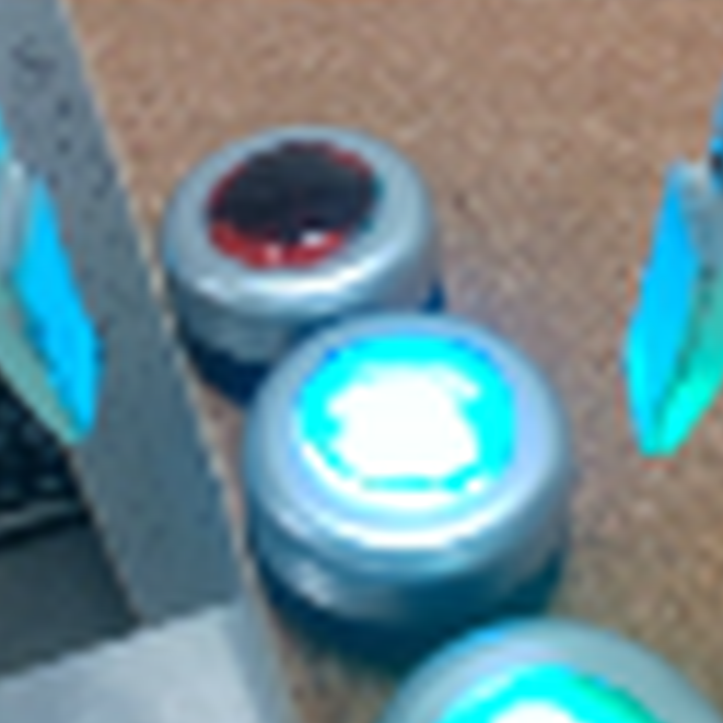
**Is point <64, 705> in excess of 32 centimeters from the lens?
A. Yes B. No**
A. Yes

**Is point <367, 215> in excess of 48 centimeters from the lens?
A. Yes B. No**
B. No

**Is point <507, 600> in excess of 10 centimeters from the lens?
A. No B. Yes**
B. Yes

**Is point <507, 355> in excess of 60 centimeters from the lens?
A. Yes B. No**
B. No

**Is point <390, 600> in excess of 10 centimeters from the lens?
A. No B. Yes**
B. Yes

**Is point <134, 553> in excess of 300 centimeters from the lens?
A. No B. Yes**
A. No

